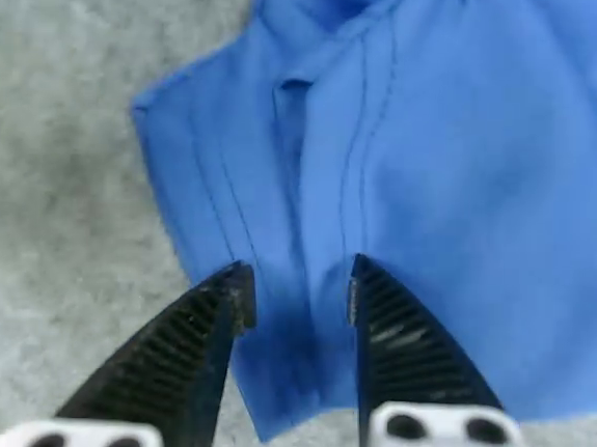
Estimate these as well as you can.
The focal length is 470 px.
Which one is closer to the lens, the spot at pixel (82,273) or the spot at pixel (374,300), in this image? Going with the spot at pixel (374,300).
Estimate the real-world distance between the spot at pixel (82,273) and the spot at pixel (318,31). Just about 10.0 centimeters.
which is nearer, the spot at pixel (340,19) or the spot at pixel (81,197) The spot at pixel (340,19) is closer to the camera.
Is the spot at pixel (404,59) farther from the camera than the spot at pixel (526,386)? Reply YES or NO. NO
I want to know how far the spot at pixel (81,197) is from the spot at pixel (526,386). Close to 14.1 centimeters.
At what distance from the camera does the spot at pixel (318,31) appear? 11.5 centimeters from the camera.
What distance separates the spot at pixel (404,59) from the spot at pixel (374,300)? I get 5.9 centimeters.
